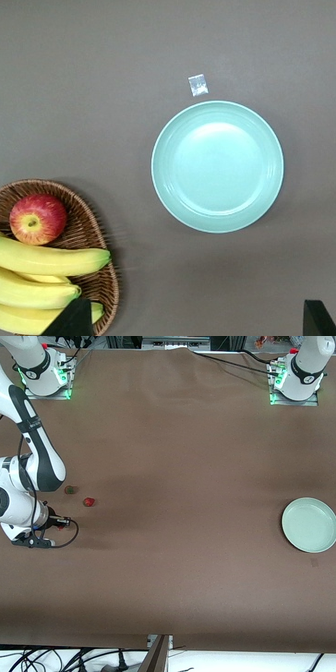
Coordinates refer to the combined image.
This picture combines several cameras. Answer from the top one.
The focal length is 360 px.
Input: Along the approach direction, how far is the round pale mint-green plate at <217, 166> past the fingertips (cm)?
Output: Roughly 38.8 cm ahead of the tips.
